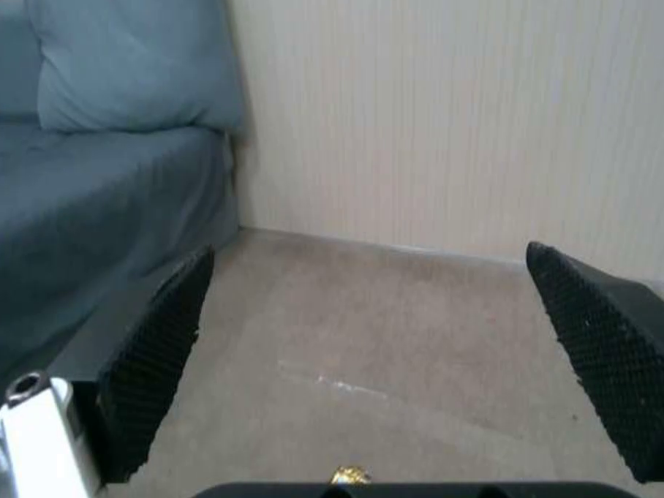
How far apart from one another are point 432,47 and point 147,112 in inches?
29.82

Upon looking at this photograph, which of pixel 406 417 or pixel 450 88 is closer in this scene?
pixel 406 417

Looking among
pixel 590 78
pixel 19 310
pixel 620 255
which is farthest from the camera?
pixel 620 255

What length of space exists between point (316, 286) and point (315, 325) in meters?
0.130

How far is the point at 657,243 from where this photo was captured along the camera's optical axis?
2.636 ft

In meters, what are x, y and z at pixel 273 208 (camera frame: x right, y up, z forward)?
(-0.191, 0.100, 1.174)

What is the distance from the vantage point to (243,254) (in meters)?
1.104

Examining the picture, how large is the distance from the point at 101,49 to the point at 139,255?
49.6cm

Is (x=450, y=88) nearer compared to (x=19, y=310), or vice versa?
(x=19, y=310)

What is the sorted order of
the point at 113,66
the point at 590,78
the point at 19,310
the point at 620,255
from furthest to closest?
the point at 113,66 → the point at 620,255 → the point at 590,78 → the point at 19,310

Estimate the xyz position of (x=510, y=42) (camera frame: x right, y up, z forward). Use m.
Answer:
(0.395, 0.343, 0.775)

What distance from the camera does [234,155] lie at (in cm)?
115.7

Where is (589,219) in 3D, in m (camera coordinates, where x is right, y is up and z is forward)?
(0.618, 0.053, 0.839)

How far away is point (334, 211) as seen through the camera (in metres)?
1.093

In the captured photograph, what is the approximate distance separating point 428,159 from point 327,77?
1.026 ft

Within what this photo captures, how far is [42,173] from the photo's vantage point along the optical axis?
30.62 inches

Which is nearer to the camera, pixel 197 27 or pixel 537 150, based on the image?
pixel 537 150

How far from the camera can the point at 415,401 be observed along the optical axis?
0.659 meters

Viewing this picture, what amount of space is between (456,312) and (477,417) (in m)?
0.239

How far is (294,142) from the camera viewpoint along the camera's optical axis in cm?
106.2

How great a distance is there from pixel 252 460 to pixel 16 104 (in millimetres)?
1302

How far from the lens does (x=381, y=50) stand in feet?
2.895

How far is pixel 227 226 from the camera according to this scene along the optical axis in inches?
45.04
